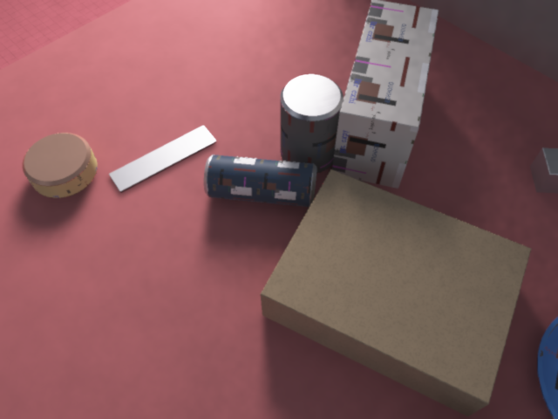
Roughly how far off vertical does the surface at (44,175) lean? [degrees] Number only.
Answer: 90
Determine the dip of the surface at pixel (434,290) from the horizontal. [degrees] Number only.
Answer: 0
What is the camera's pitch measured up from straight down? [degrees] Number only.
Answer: 32
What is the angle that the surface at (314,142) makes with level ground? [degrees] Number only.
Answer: 90
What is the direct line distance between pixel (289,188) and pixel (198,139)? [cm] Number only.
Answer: 17.0
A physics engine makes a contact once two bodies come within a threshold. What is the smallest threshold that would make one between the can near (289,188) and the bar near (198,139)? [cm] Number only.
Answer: 4.6
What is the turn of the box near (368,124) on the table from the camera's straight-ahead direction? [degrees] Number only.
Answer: 16
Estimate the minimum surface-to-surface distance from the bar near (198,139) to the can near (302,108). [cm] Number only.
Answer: 8.9
